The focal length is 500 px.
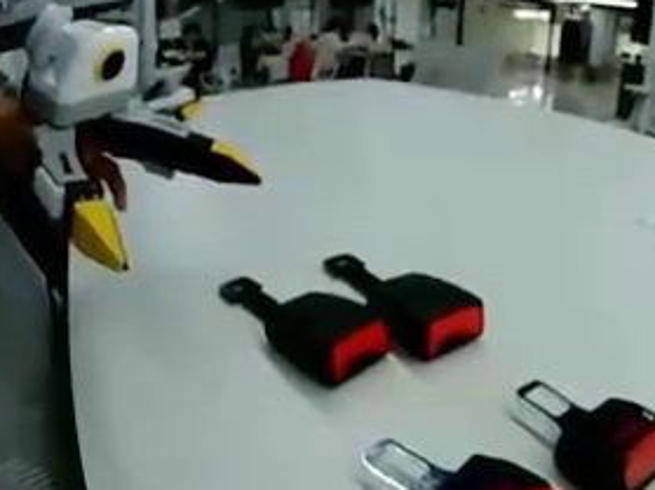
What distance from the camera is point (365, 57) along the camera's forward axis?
16.156 ft

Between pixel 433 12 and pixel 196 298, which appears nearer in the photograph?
pixel 196 298

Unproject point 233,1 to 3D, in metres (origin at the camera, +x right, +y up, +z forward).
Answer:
(-1.428, 3.302, 6.184)

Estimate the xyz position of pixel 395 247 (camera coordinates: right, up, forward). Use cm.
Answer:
(6.3, -0.2, 46.1)

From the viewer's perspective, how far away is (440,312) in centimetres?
29.9

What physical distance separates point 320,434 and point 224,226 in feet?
1.069

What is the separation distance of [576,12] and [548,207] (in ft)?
20.131

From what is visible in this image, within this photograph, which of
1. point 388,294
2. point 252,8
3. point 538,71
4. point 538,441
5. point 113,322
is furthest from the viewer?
point 252,8

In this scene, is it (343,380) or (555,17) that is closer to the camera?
(343,380)

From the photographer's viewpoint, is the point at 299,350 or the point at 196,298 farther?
the point at 196,298

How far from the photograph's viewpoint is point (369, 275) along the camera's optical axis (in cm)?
39.2

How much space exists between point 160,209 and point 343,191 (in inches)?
9.17

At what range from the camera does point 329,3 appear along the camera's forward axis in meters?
6.253

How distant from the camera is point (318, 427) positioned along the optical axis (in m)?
0.257

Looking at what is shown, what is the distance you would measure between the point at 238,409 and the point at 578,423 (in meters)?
0.187

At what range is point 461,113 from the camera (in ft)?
3.829

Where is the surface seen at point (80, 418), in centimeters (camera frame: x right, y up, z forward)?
(-15.9, -10.0, 27.1)

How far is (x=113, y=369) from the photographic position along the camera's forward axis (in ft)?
1.035

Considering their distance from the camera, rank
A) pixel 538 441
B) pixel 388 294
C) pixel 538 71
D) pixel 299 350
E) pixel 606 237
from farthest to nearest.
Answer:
pixel 538 71 → pixel 606 237 → pixel 388 294 → pixel 299 350 → pixel 538 441

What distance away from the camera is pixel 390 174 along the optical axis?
0.679 meters

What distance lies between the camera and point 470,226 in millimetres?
501

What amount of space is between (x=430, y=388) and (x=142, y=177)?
0.627 metres

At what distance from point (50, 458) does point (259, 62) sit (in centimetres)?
561.4
